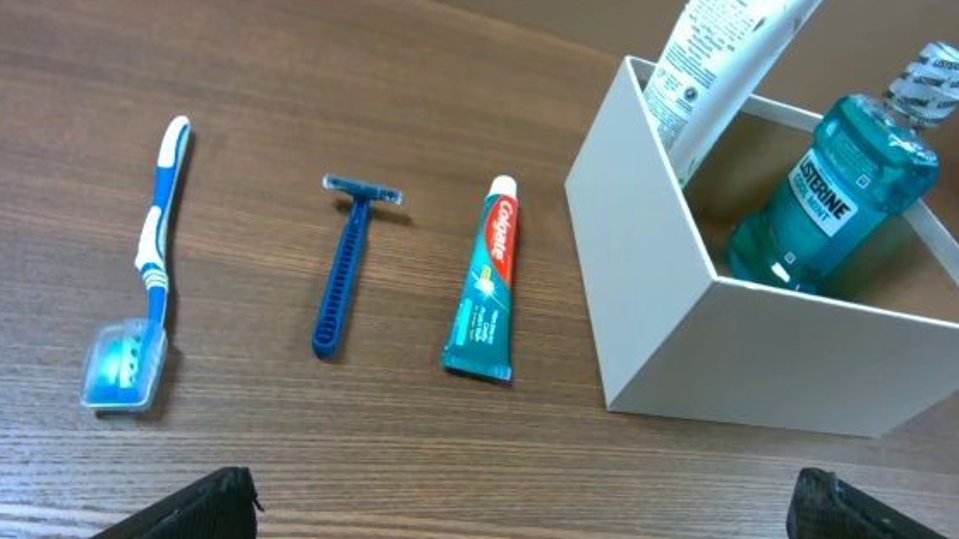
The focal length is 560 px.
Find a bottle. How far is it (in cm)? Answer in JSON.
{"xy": [865, 170], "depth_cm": 30.7}
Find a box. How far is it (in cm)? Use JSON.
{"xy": [724, 349], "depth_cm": 24.8}
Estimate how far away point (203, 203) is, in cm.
29.1
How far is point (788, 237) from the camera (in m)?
0.352
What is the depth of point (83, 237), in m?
0.255
